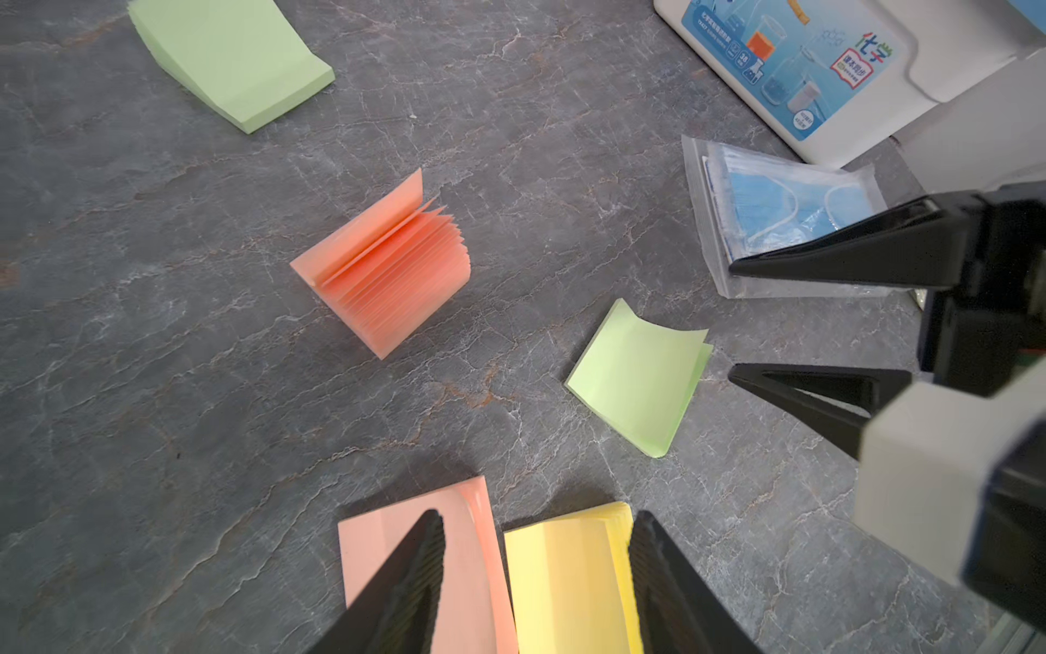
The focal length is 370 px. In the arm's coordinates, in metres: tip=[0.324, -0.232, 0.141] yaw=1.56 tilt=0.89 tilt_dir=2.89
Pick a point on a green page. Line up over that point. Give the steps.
Green page: pixel (633, 377)
Where the gripper would land: (479, 509)
Gap right in the picture ≈ 0.109 m
Gap up in the picture ≈ 0.075 m
Picture right, in the arm's axes = (cos(yaw), sin(yaw)) = (cos(1.56), sin(1.56)) = (0.011, 1.000)
Picture up, in the arm's axes = (-sin(yaw), cos(yaw)) = (-1.000, 0.011)
Move = gap right × picture right + gap up × picture up = 0.109 × (0.011, 1.000) + 0.075 × (-1.000, 0.011) = (-0.074, 0.110) m
New position = tip + move = (0.324, -0.232) + (-0.074, 0.110) = (0.250, -0.122) m
Distance to move = √((-0.074)² + 0.110²) = 0.133 m
Lined up to begin with (within 0.02 m)? 0.133 ≥ 0.02, so no
